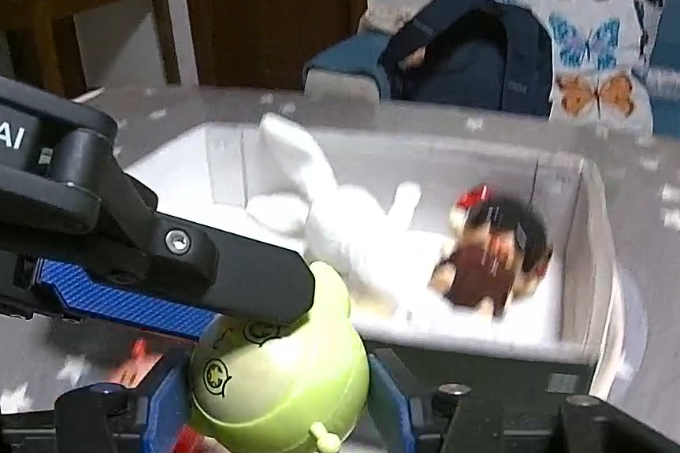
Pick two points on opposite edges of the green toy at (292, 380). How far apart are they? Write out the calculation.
Actual span ~ 4.3 cm
Edges: (212, 439), (357, 334)
Apparent span = sqrt((357 - 212)**2 + (439 - 334)**2) = 179 px
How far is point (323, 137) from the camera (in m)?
0.40
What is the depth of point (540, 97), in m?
1.24
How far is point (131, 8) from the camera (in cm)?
263.8
